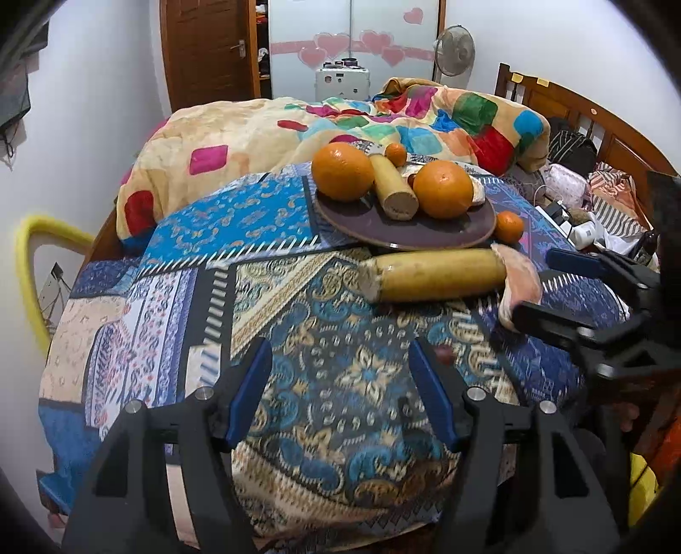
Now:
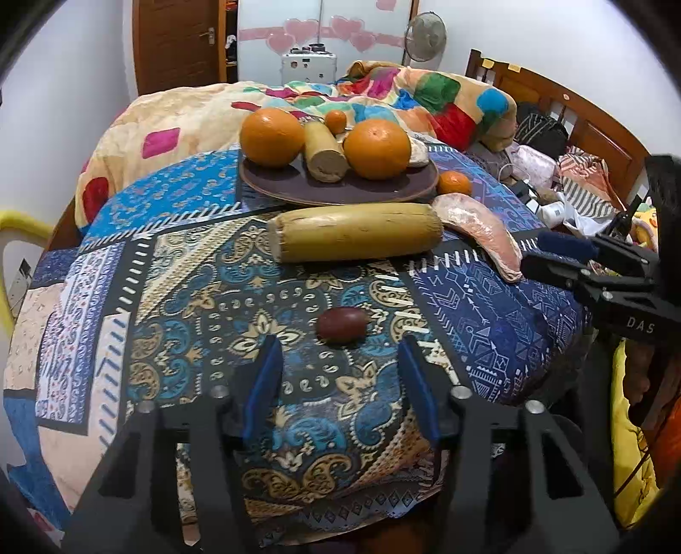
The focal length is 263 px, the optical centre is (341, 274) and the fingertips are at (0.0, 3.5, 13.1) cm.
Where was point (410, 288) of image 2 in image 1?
[481, 325]
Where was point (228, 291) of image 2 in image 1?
[326, 328]
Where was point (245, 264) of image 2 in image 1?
[338, 301]
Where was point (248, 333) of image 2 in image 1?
[352, 368]
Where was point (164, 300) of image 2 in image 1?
[258, 334]
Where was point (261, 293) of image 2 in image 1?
[357, 330]
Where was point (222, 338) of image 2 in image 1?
[327, 372]
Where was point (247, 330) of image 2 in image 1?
[350, 364]
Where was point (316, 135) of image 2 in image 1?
[386, 174]
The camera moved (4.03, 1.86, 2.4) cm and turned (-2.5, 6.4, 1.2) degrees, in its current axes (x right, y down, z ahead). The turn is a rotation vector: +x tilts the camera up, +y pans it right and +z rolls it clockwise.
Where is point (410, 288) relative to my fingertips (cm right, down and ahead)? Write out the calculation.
In image 1: (481, 325)
Lens distortion: too large to triangulate
Estimated depth ≈ 15.7 cm
Right of the camera ≈ 4.3 cm
Down from the camera ≈ 0.8 cm
From the fingertips = (right, down, depth) - fingertips = (4.3, 0.8, 15.7) - (0.0, 3.5, 13.1) = (4.3, -2.7, 2.6) cm
Between the fingers? no
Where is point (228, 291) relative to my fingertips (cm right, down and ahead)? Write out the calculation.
In image 1: (326, 328)
Lens distortion: too large to triangulate
Estimated depth ≈ 15.0 cm
Right of the camera ≈ -6.9 cm
Down from the camera ≈ 1.0 cm
From the fingertips = (right, down, depth) - fingertips = (-6.9, 1.0, 15.0) - (0.0, 3.5, 13.1) = (-6.9, -2.5, 1.9) cm
Between the fingers? no
